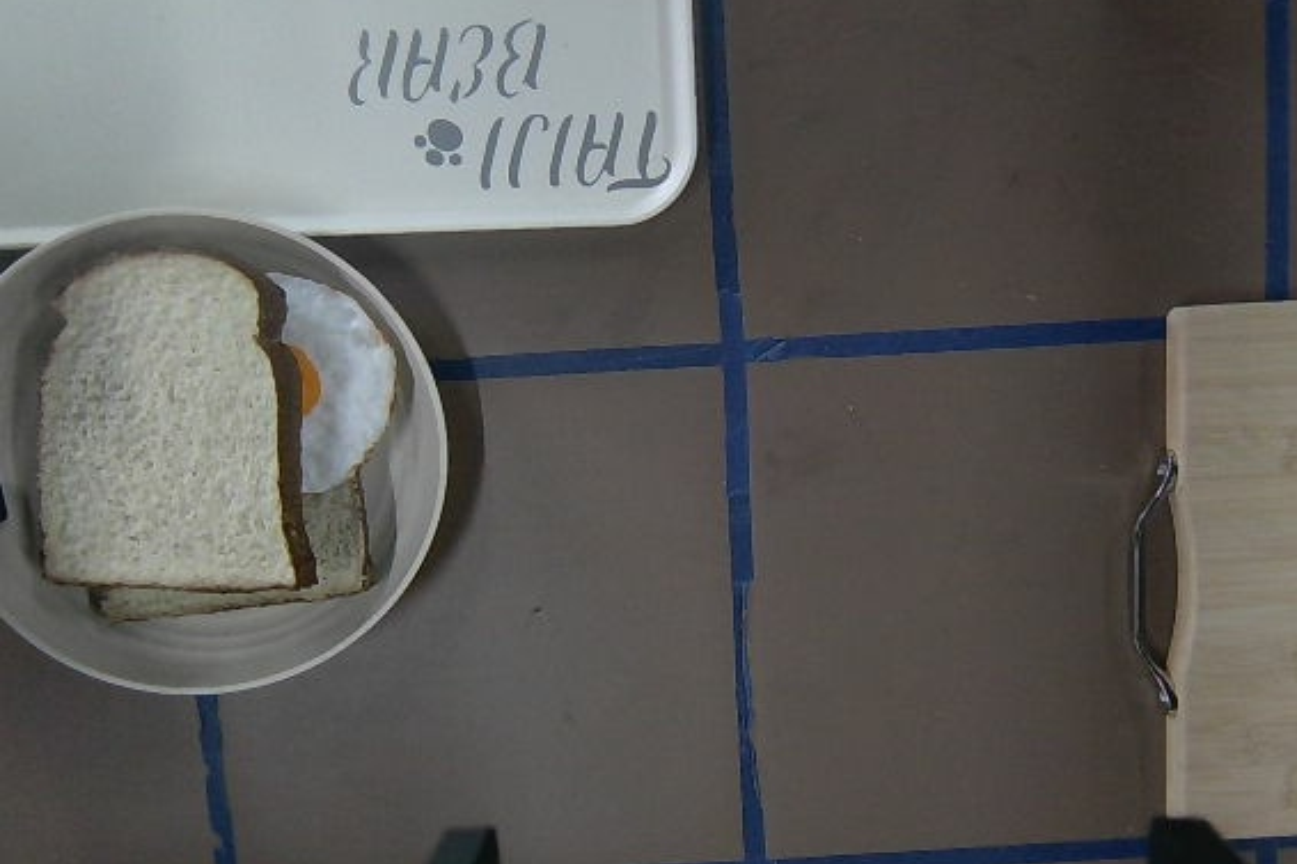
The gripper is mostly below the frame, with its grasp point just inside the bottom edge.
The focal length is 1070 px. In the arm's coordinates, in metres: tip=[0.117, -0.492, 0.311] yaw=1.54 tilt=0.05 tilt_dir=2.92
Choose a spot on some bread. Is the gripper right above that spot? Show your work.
Bread: pixel (161, 420)
Going straight down, the gripper lands at: (761, 548)
Error right in the picture: about -0.243 m
Error up in the picture: about 0.063 m
Picture right, in the arm's axes = (cos(yaw), sin(yaw)) = (cos(1.54), sin(1.54)) = (0.031, 1.000)
Picture up, in the arm's axes = (-sin(yaw), cos(yaw)) = (-1.000, 0.031)
Move = error right * picture right + error up * picture up = -0.243 * (0.031, 1.000) + 0.063 * (-1.000, 0.031) = (-0.071, -0.241) m
Goal = tip + move = (0.117, -0.492) + (-0.071, -0.241) = (0.046, -0.733) m
Distance to move = sqrt((-0.071)^2 + (-0.241)^2) = 0.251 m
Lined up (within 0.02 m)? 0.251 >= 0.02, so no
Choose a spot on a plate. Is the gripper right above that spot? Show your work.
Plate: pixel (228, 661)
Going straight down, the gripper lands at: (761, 548)
Error right in the picture: about -0.230 m
Error up in the picture: about -0.041 m
Picture right, in the arm's axes = (cos(yaw), sin(yaw)) = (cos(1.54), sin(1.54)) = (0.031, 1.000)
Picture up, in the arm's axes = (-sin(yaw), cos(yaw)) = (-1.000, 0.031)
Move = error right * picture right + error up * picture up = -0.230 * (0.031, 1.000) + (-0.041) * (-1.000, 0.031) = (0.034, -0.231) m
Goal = tip + move = (0.117, -0.492) + (0.034, -0.231) = (0.151, -0.723) m
Distance to move = sqrt(0.034^2 + (-0.231)^2) = 0.233 m
Lined up (within 0.02 m)? 0.233 >= 0.02, so no
